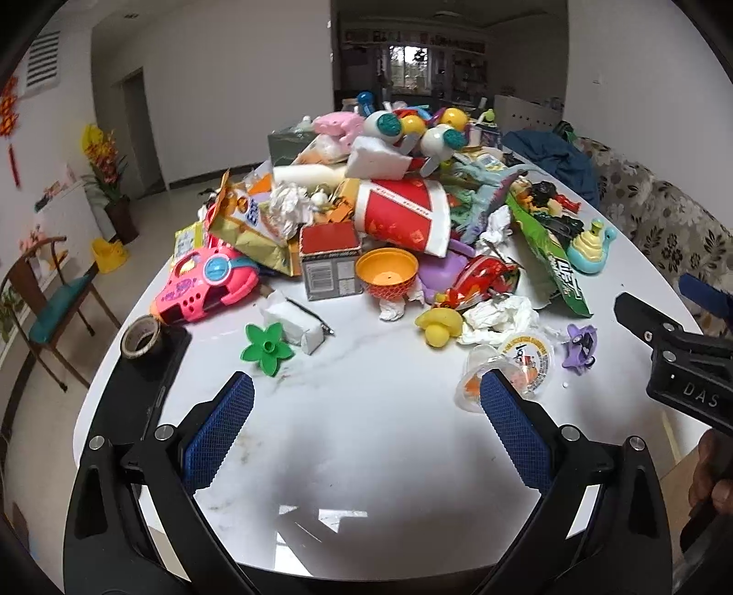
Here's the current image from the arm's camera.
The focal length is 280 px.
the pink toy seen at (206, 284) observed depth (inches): 8.8
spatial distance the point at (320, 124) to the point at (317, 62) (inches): 118.2
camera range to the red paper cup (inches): 8.9
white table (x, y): (366, 412)
